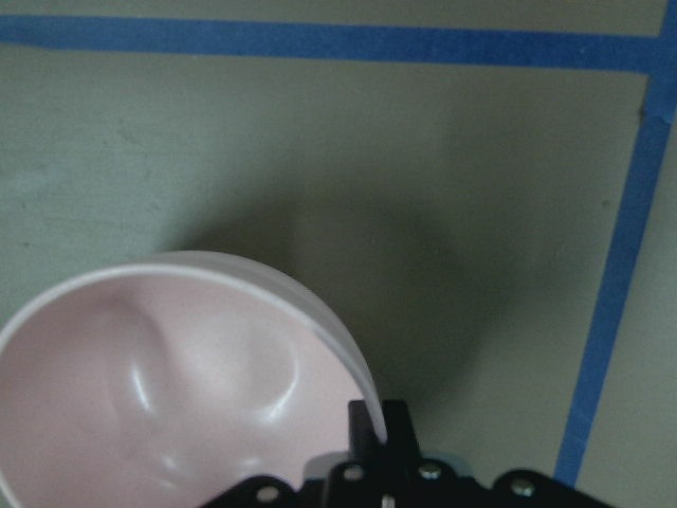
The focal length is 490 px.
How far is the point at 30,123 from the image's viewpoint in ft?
0.555

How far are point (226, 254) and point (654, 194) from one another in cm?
14.7

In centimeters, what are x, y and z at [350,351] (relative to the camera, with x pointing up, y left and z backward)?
(-3.0, -0.3, -15.1)

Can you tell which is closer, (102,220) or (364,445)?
(364,445)

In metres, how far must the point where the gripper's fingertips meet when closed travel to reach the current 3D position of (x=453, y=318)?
0.050

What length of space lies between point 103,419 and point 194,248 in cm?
7.5

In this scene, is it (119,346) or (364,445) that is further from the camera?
(119,346)

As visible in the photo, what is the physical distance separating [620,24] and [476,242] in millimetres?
79

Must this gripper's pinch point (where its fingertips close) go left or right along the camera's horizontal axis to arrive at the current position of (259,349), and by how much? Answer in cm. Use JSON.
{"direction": "left", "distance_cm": 4.4}

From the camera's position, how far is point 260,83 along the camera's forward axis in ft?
0.523

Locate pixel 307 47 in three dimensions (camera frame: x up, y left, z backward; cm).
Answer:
(6.6, 1.0, -15.5)

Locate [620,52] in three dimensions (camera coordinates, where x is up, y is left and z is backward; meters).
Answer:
(0.062, -0.086, -0.149)

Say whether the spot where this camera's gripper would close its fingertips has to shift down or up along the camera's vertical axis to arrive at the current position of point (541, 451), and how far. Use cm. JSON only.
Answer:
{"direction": "down", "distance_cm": 2.2}

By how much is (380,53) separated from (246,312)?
0.343 feet

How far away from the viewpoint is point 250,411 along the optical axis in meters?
0.203

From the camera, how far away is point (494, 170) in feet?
0.537

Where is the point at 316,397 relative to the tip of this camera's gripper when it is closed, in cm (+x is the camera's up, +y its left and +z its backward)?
(0.3, 2.1, -3.0)

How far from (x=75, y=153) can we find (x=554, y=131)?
0.163m

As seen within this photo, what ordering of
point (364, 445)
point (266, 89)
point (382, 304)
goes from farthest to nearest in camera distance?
point (382, 304) → point (266, 89) → point (364, 445)

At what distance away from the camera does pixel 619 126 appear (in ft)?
0.513

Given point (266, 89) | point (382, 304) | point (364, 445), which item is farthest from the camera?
point (382, 304)

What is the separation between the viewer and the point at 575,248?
6.71 inches

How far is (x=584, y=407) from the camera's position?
19.2 centimetres

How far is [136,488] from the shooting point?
186 mm

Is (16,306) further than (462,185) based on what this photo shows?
Yes

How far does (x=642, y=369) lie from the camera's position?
0.605 feet

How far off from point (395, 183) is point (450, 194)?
0.019m
